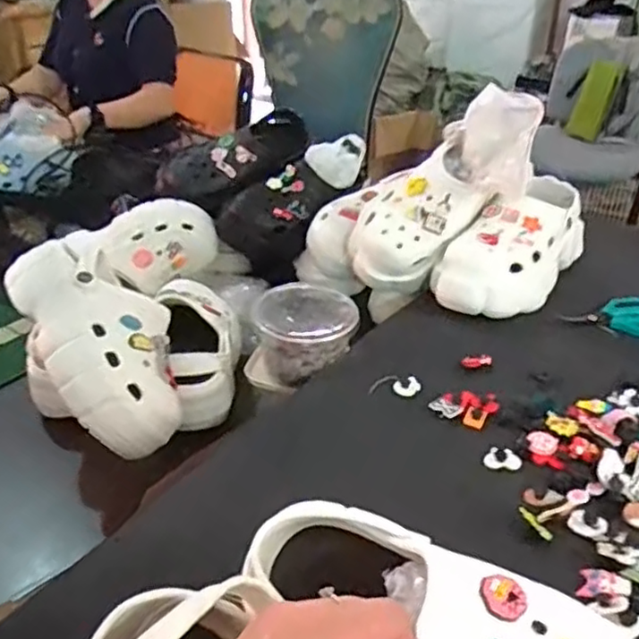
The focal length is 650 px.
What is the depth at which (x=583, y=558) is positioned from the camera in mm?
470

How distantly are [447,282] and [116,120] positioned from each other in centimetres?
118.4

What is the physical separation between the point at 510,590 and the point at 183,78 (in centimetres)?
256.0

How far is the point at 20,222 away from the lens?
1127 millimetres

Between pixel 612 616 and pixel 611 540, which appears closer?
pixel 612 616

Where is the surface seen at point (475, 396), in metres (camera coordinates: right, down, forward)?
(0.151, 0.074, 0.631)

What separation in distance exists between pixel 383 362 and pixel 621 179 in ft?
6.606

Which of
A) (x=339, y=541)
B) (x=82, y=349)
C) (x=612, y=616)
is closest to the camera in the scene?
(x=339, y=541)

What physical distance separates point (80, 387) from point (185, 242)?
1.310 ft

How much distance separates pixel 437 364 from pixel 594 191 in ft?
6.782

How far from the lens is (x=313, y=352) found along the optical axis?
0.690 m

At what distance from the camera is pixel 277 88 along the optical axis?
2054 millimetres

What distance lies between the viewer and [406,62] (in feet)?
9.023

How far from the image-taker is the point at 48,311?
25.66 inches

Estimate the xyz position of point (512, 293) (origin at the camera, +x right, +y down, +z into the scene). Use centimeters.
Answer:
(22.0, -3.0, 74.4)

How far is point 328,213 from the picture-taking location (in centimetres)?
94.3

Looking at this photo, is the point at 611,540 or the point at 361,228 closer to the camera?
the point at 611,540

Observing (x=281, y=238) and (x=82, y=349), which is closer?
(x=82, y=349)

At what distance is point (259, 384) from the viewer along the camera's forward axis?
2.435 feet

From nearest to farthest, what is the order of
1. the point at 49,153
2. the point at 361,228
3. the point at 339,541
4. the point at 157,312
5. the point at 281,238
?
the point at 339,541 → the point at 157,312 → the point at 361,228 → the point at 281,238 → the point at 49,153

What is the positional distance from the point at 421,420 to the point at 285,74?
65.30 inches

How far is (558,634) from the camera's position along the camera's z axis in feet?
1.058

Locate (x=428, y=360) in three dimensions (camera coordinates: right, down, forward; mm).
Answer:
(113, 42, 676)
